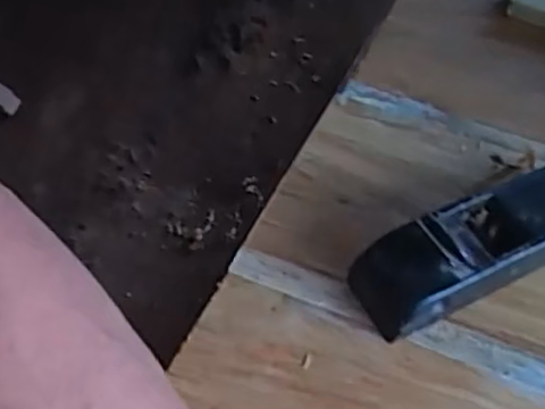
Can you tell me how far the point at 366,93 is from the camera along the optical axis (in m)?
0.667

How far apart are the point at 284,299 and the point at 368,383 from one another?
86 millimetres

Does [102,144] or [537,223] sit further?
[102,144]

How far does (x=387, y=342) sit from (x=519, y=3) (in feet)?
1.407

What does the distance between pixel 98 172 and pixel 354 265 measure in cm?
118.4

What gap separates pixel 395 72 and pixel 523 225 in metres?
0.229

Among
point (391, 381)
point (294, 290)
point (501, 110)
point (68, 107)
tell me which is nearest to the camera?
point (391, 381)

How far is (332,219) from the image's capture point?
0.576 m

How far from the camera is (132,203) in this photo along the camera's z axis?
162.5 centimetres

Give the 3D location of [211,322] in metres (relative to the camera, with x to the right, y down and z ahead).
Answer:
(-0.042, 0.081, 0.513)

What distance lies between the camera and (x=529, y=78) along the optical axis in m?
0.682

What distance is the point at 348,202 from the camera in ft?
1.929

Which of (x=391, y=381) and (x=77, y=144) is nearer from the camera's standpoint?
(x=391, y=381)

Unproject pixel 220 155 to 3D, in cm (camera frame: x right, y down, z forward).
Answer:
(-11.9, -11.4, 171.8)

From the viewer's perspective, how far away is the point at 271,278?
1.775ft

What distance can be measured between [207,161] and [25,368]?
4.605ft

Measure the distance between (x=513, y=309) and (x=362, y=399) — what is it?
0.431 ft

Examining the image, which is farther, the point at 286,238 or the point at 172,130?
the point at 172,130

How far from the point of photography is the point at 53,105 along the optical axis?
159.6cm

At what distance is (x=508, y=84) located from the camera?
680 millimetres

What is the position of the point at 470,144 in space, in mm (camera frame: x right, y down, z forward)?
(169, -51, 627)

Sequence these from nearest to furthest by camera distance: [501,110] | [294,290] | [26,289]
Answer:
[26,289]
[294,290]
[501,110]

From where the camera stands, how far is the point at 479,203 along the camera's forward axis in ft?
1.779
